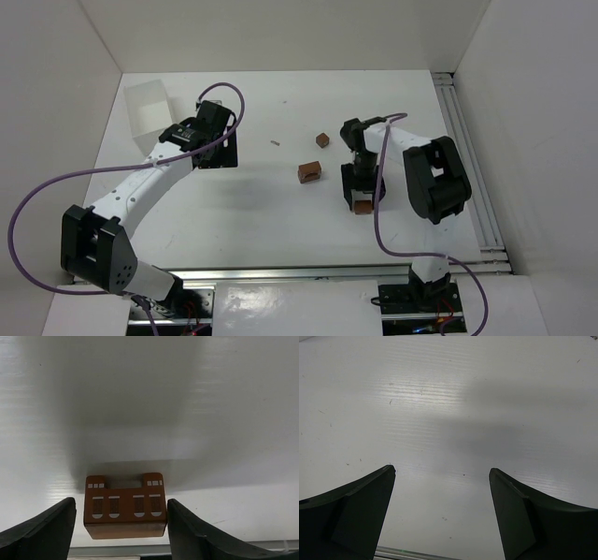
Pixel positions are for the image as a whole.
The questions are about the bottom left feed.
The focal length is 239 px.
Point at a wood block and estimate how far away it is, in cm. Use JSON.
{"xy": [124, 507], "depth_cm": 12.7}
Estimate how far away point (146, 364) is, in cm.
7.6
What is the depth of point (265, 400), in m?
0.09
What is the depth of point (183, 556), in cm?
10.2
